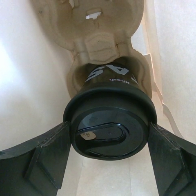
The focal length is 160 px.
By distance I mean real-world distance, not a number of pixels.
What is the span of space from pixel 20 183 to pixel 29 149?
0.014 meters

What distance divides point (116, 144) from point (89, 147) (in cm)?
2.3

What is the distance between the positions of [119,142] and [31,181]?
0.249ft

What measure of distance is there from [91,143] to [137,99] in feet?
0.177

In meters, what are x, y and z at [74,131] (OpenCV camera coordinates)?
(-0.018, 0.026, 0.128)

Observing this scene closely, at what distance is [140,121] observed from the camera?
12.0 cm

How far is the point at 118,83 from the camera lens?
134 millimetres

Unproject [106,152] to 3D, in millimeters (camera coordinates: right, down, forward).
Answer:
(8, 48, 143)

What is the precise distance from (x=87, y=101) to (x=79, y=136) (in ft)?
0.102

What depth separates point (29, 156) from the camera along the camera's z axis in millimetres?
76

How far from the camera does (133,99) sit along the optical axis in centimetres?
12.7

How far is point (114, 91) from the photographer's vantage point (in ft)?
0.413

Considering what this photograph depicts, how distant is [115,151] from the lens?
0.142 meters

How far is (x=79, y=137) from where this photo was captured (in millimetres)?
136

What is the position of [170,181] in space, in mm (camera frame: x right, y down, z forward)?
(41, 47, 87)

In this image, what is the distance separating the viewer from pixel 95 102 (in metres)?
0.122

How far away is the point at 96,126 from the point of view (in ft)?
0.414
